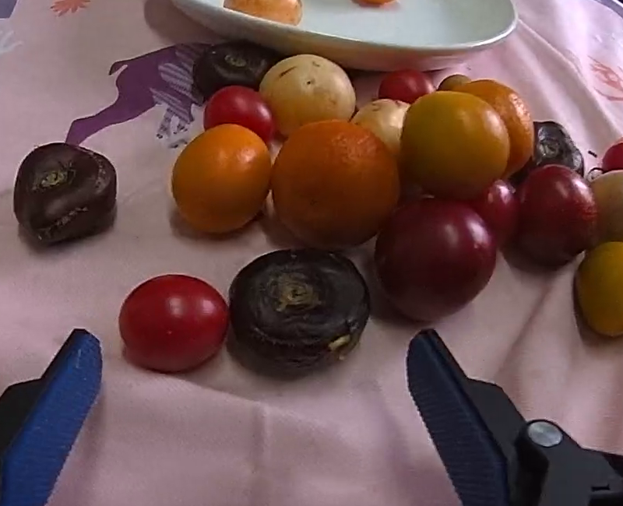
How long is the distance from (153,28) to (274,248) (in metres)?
0.181

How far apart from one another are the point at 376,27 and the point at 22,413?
0.292 metres

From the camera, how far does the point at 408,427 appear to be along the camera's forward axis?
136 mm

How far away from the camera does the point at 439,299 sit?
146 mm

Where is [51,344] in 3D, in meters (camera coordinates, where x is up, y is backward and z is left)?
(-0.030, -0.133, 0.081)

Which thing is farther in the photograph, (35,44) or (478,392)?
(35,44)

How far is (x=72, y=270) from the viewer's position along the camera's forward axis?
155mm

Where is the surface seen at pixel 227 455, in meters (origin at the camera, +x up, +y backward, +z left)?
(-0.056, -0.123, 0.022)

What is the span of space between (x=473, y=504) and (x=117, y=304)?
12.3 centimetres

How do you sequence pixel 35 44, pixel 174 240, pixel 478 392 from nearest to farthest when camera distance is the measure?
pixel 478 392, pixel 174 240, pixel 35 44

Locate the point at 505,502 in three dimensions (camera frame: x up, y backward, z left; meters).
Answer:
(-0.040, -0.065, -0.032)

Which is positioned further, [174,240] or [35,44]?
[35,44]

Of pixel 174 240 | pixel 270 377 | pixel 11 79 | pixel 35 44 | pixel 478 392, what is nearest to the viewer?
pixel 478 392

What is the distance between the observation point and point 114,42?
0.250m

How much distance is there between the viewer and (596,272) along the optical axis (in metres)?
0.159

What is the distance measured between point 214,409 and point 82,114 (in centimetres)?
16.1

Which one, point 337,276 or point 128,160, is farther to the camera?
point 128,160

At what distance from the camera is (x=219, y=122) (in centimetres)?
18.7

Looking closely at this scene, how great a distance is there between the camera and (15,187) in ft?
0.507

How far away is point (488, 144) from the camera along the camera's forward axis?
148 millimetres

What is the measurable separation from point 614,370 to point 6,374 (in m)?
0.211

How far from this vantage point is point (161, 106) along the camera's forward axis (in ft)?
0.708

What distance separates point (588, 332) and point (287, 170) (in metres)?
0.131
